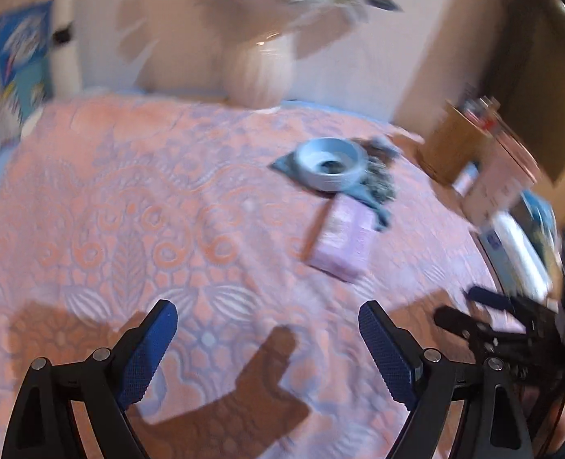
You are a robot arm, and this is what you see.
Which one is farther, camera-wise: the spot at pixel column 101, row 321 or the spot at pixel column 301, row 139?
The spot at pixel column 301, row 139.
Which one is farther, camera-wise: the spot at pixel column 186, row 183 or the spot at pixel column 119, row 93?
The spot at pixel column 119, row 93.
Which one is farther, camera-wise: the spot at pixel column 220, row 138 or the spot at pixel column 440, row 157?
The spot at pixel column 440, row 157.
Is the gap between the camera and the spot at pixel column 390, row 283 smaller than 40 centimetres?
Yep.
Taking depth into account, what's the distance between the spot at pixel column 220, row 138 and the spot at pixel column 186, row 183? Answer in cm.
~8.1 centimetres.
